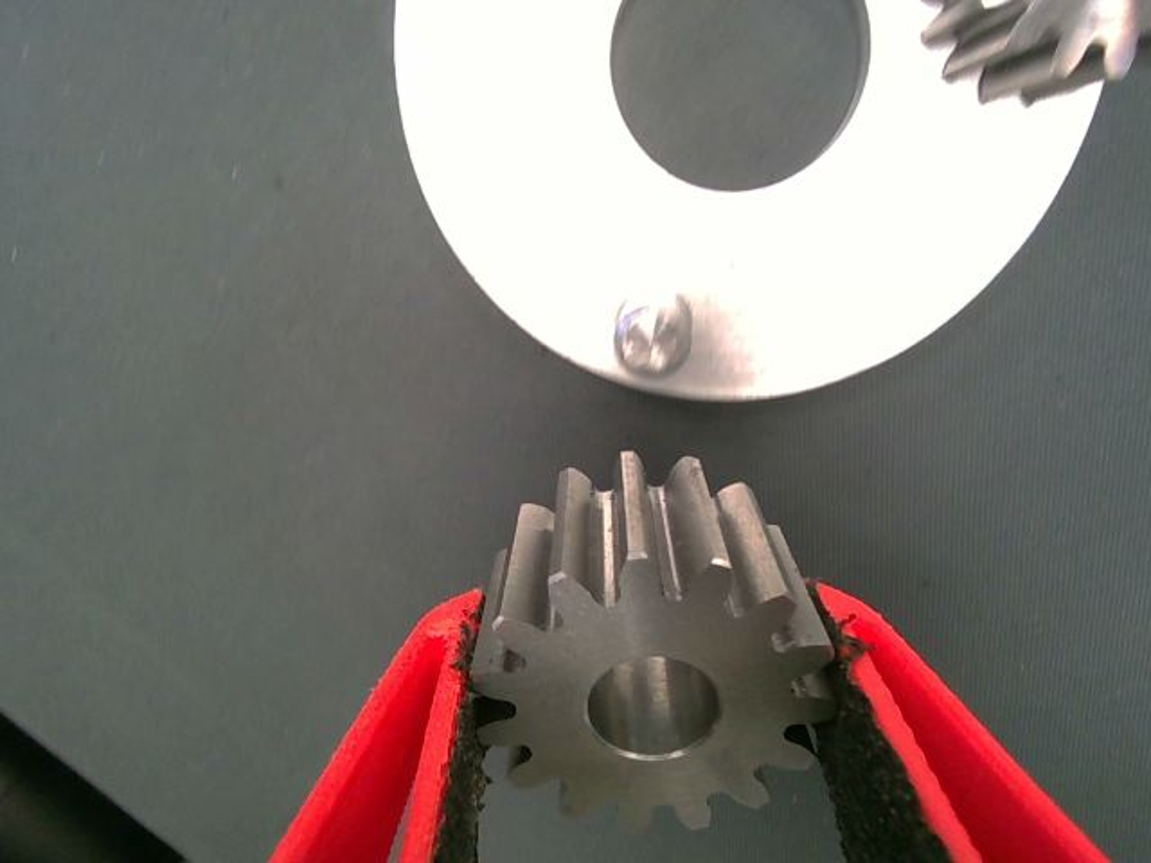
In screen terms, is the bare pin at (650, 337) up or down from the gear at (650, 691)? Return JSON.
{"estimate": "up"}

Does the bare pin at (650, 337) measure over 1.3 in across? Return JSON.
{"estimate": false}

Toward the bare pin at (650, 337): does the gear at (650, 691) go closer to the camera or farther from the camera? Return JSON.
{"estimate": "farther"}

